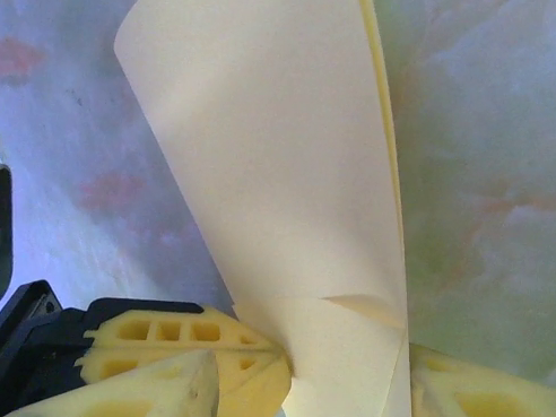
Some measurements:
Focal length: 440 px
- Give the depth of the curled paper at (270, 127) relative to the camera. [cm] Say it as you would aloud.
- Twelve centimetres
- What is the depth value of the spot at pixel (224, 407), in cm? Say it as you would aloud.
- Thirteen centimetres
- Please estimate how far the spot at pixel (348, 322) lies from the curled paper at (270, 127). [cm] Say it as you would aloud.
- Six centimetres
- Measure the spot at pixel (23, 380) to the spot at pixel (487, 87), straight line. [cm] Say it as you would aloud.
- Fifteen centimetres
- If I'm looking through this camera, how far away is the spot at pixel (487, 87), in cm? Say it as you would aloud.
- Eight centimetres
- Which sits further from the lens, the spot at pixel (303, 376) or the spot at pixel (348, 322)?
- The spot at pixel (303, 376)
